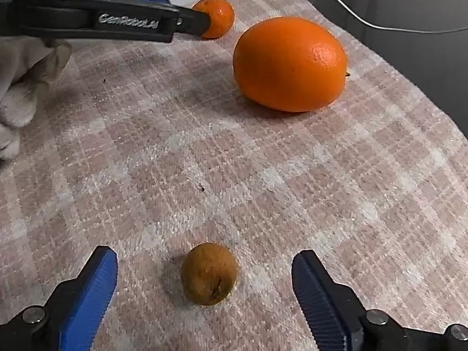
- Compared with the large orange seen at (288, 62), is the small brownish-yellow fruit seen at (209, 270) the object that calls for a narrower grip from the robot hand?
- Yes
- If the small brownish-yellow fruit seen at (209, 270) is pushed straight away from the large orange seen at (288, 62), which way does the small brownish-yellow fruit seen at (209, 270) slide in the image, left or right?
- Left
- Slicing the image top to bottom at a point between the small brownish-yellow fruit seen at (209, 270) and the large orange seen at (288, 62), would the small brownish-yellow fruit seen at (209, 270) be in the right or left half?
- Left
